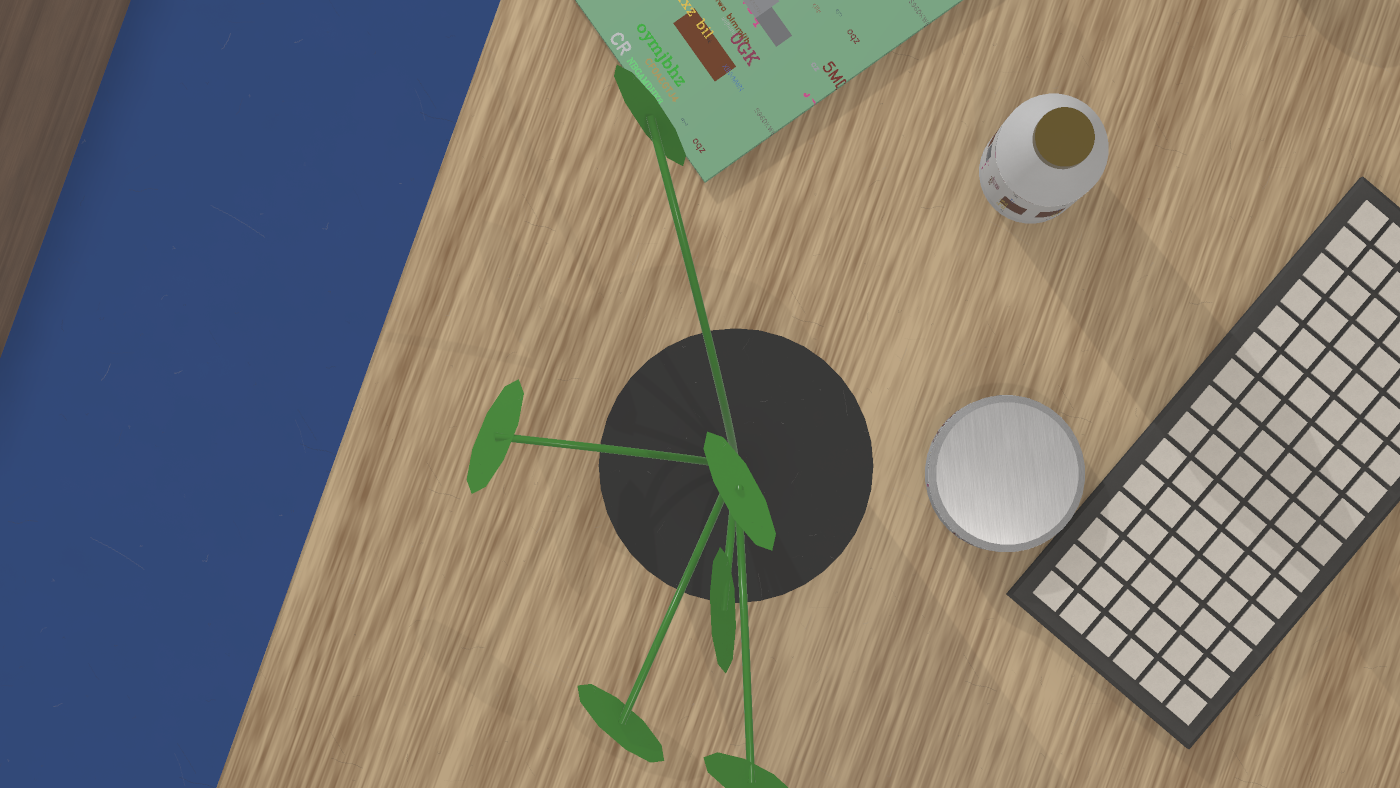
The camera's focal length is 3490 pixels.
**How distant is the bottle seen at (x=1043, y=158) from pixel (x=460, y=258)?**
0.35m.

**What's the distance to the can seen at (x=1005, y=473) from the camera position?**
1.89m.

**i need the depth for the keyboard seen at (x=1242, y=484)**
1.90m.

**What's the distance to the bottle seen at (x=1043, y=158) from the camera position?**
1.75m.

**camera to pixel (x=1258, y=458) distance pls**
1.90m.

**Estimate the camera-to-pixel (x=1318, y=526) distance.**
1.90m.

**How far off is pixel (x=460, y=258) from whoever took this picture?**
1.92m.

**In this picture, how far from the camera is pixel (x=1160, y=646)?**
1.90m.

